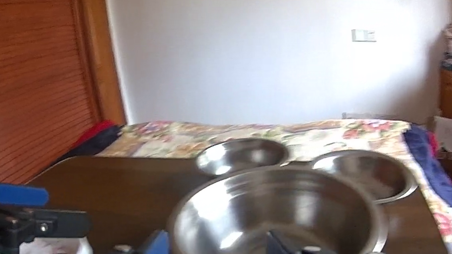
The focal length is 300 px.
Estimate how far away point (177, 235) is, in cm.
21.5
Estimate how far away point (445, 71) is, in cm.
146.5
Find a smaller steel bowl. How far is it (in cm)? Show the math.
Position in the image: (233, 155)
Edge pixels: (196, 163), (285, 147)
Size in pixels = sqrt((285 - 196)^2 + (163 - 147)^2) = 90 px
Actual size: about 12.3 cm
Depth = focal length * actual size / size in pixels = 300 * 12.3 / 90 = 41.0 cm
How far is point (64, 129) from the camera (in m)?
1.183
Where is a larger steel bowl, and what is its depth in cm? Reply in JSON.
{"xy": [218, 228], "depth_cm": 27.9}
